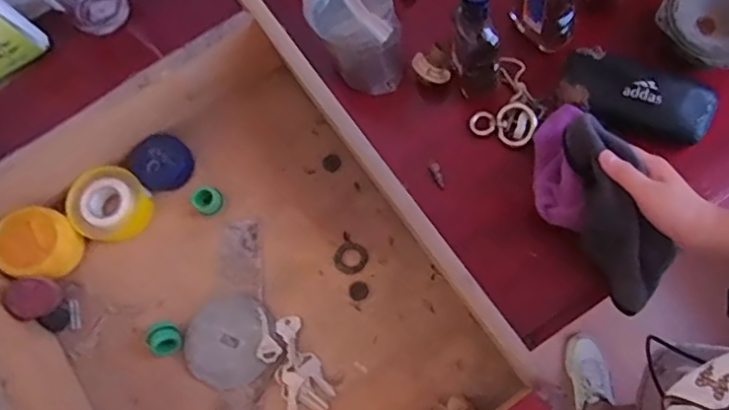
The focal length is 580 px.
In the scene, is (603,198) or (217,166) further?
(217,166)

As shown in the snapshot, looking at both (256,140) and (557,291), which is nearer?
(557,291)

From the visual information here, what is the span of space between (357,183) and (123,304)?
0.847 ft

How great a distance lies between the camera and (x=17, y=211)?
61.9 cm

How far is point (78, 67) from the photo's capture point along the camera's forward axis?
2.636ft

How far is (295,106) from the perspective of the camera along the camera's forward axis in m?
0.65

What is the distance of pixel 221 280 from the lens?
60.3 centimetres

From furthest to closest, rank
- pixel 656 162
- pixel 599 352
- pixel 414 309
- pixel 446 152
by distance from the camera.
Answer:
pixel 599 352, pixel 446 152, pixel 414 309, pixel 656 162

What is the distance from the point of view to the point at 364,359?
563 mm

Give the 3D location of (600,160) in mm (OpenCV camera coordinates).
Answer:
(214, -41, 502)

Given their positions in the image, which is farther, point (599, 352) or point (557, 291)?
point (599, 352)

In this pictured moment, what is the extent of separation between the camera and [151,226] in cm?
63.7

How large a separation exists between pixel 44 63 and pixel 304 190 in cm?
38.6

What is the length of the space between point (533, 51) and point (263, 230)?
1.228 ft

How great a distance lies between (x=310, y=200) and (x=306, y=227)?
0.03 m

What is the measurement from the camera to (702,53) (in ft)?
1.90

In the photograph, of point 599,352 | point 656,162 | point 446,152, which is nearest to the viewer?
point 656,162

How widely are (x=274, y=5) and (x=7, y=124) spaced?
1.164ft

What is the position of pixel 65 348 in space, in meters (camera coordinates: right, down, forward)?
(-0.281, 0.140, 0.613)

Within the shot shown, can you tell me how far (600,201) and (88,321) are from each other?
51.0 centimetres

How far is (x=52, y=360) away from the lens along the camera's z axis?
58.8cm

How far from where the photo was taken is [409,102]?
68.0 centimetres

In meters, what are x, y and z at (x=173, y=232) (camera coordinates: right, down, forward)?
(-0.188, 0.029, 0.632)
